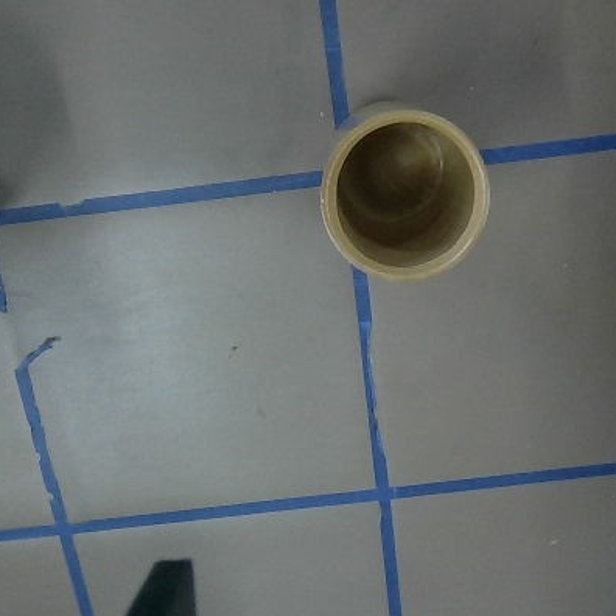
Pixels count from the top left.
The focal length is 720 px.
How wide must the gripper open to fit around the cup located at (406,178)? Round it.
about 8 cm

